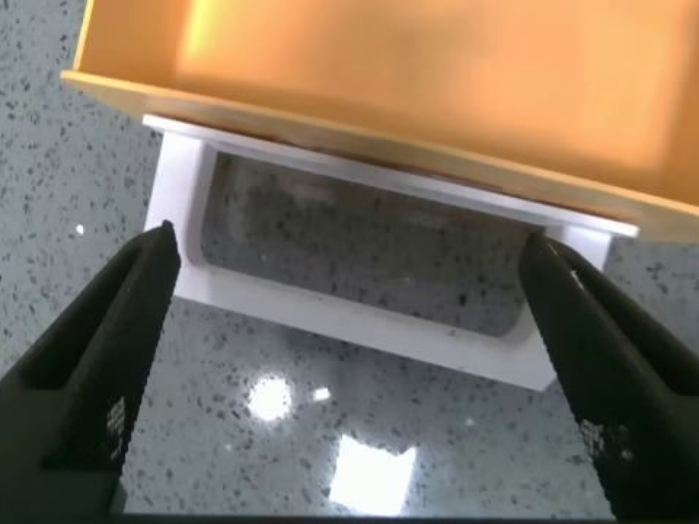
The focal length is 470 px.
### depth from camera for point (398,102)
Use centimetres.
18.3 cm

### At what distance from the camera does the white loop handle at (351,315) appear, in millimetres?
157 mm

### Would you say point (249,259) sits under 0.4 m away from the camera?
yes

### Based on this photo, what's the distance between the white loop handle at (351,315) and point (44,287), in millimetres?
133 mm

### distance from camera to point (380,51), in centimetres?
18.4 cm

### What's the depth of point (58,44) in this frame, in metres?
0.189 m

